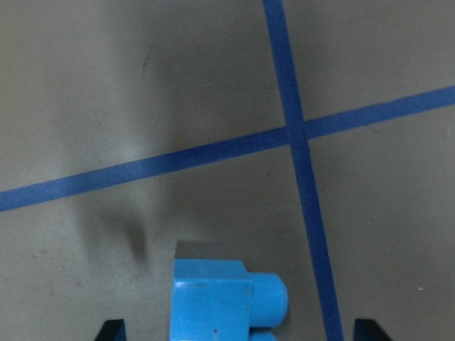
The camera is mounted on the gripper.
Q: The longer light-blue studded plastic brick seen at (211, 327): lateral and vertical shift needed to align the TCP?
A: Left: 13 mm / down: 4 mm
Q: Give me the range from the camera to the longer light-blue studded plastic brick seen at (211, 327).
A: 167 mm
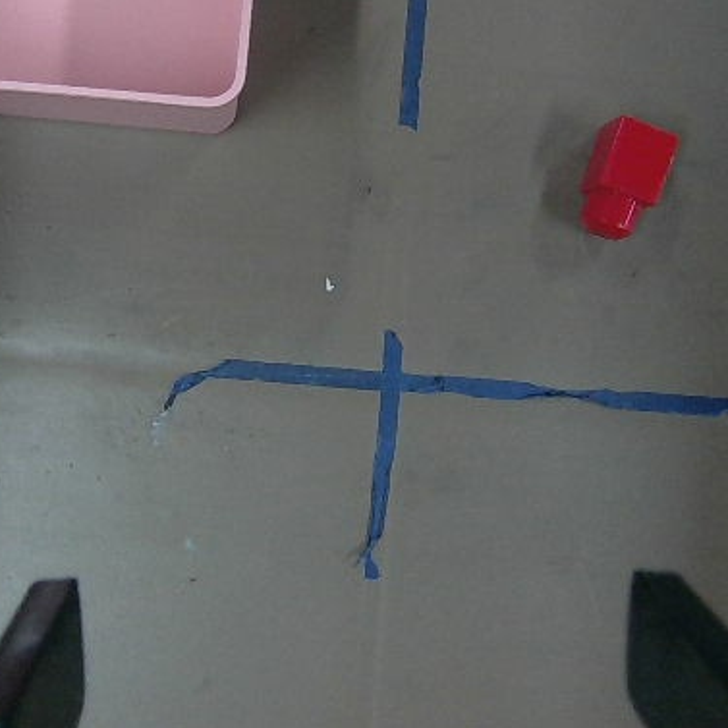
Q: The red block seen at (628, 174): lateral and vertical shift needed to align the TCP?
A: Right: 158 mm / up: 80 mm
Q: Give me the range from the camera to the red block seen at (628, 174).
A: 443 mm
